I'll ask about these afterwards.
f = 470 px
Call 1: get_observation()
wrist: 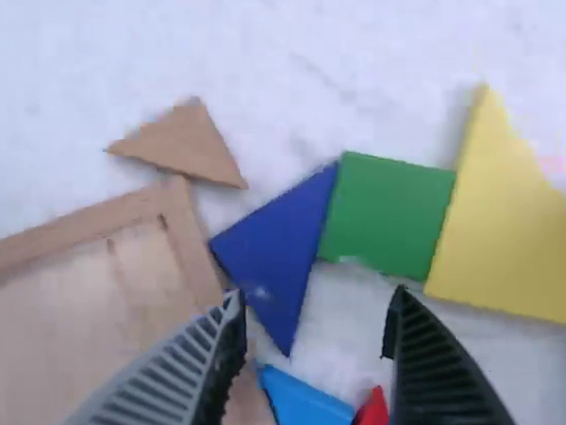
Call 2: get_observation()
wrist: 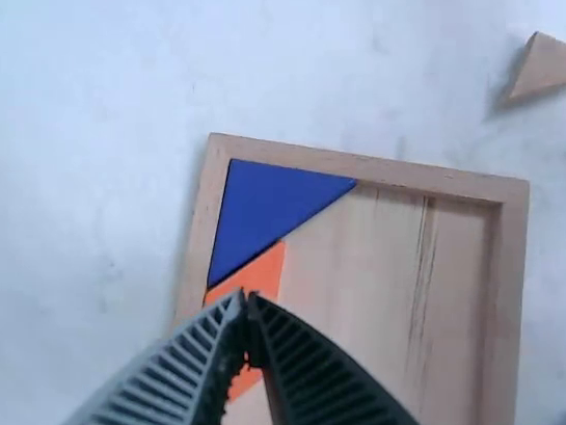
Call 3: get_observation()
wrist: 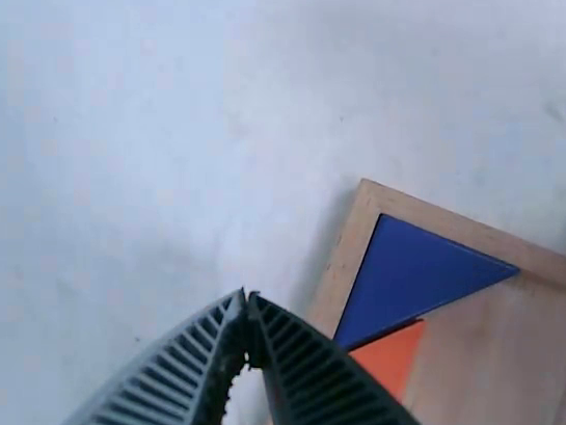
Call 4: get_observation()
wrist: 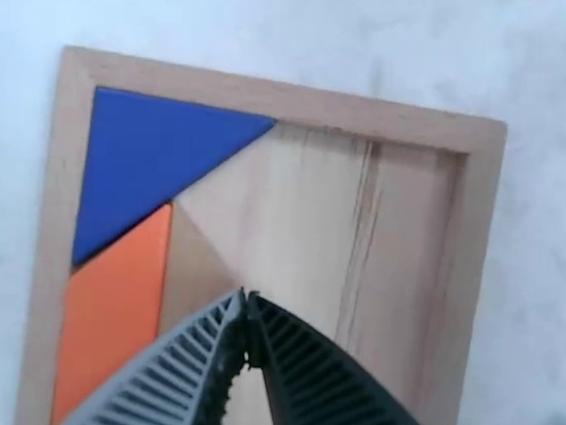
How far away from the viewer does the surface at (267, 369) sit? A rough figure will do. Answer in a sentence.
The surface at (267, 369) lies at roughly 10 centimeters from the camera.
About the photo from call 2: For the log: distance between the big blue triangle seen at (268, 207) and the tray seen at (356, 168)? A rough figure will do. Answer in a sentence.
The distance separating the big blue triangle seen at (268, 207) and the tray seen at (356, 168) is roughly 4 centimeters.
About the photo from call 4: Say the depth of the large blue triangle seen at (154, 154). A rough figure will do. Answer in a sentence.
The picture puts the large blue triangle seen at (154, 154) at a depth of 14 centimeters.
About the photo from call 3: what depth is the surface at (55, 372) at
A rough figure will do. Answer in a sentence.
Seen from the camera, the surface at (55, 372) lies at a depth of 15 centimeters.
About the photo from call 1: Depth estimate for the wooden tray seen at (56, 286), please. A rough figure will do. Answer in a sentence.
The range from the camera to the wooden tray seen at (56, 286) is 18 centimeters.
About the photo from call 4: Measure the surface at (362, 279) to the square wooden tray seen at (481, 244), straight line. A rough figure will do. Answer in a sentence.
The surface at (362, 279) and the square wooden tray seen at (481, 244) are 4 centimeters apart.
